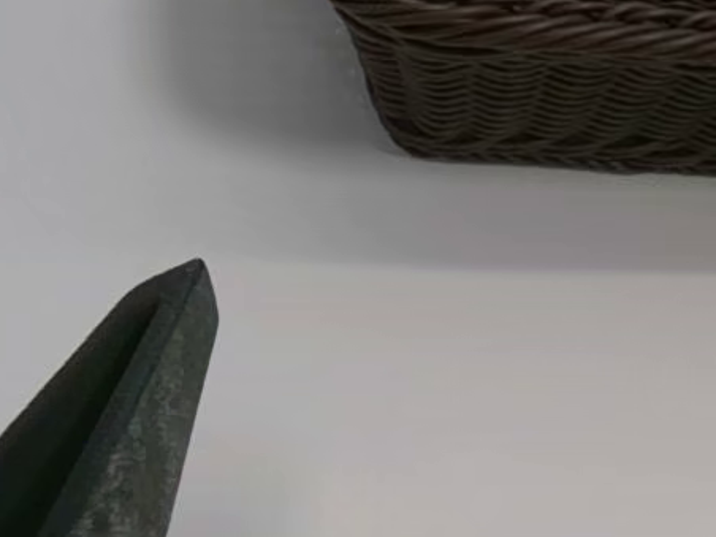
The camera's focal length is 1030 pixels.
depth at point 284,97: 40.2 cm
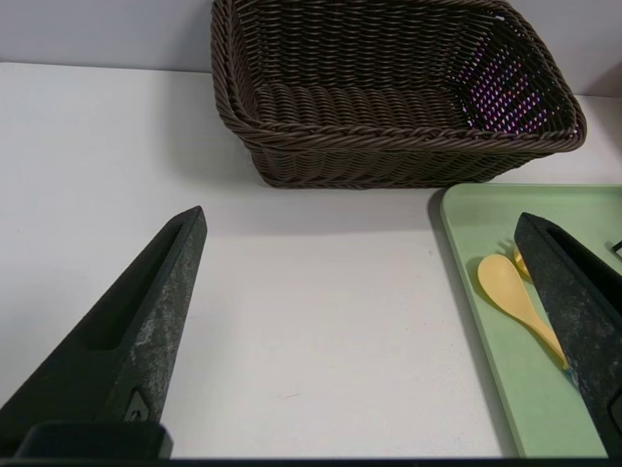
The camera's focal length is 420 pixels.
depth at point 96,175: 35.9 cm
